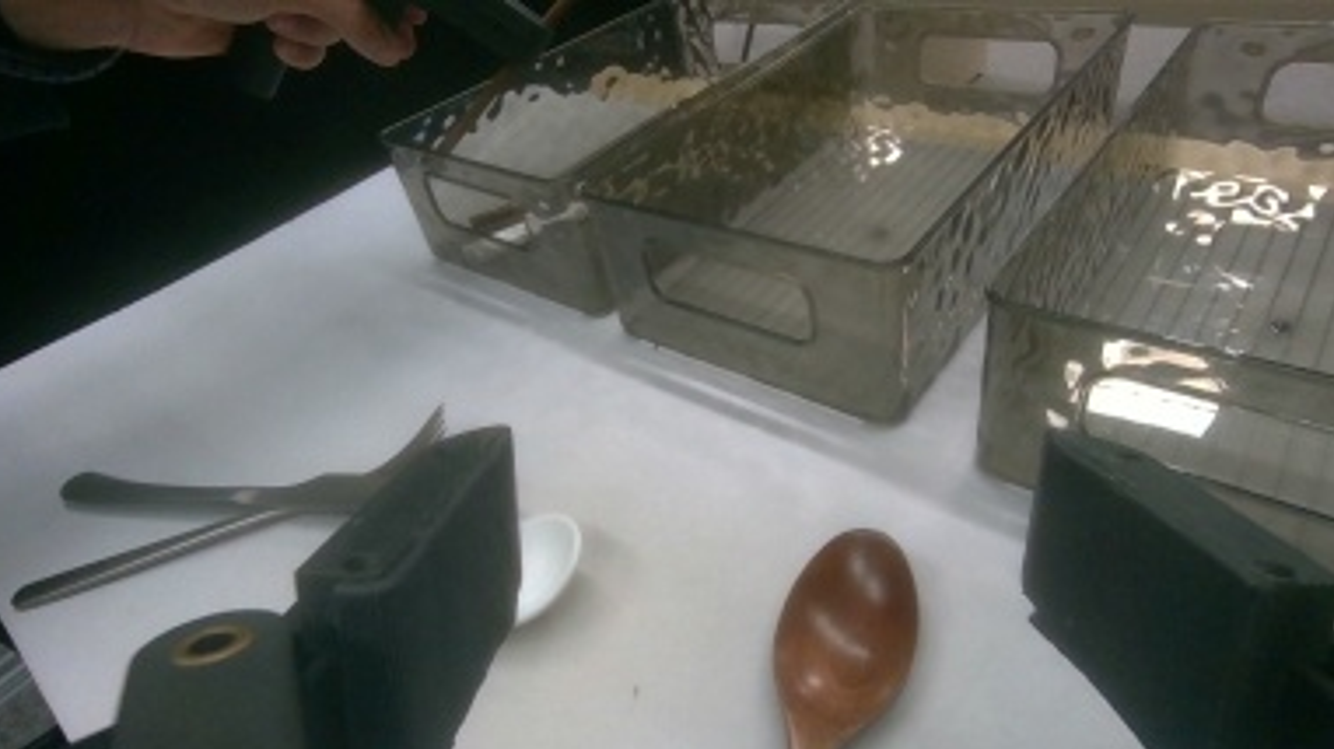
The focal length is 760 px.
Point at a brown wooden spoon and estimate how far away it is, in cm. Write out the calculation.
Pixel: (842, 645)
Opposite edges: (777, 682), (903, 687)
Apparent size = sqrt((903 - 777)**2 + (687 - 682)**2) = 126 px
True size ~ 3.6 cm
Distance = focal length * true size / apparent size = 760 * 3.6 / 126 = 21.7 cm
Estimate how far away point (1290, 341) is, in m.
0.301
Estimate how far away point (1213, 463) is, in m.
0.263
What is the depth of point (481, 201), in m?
0.388
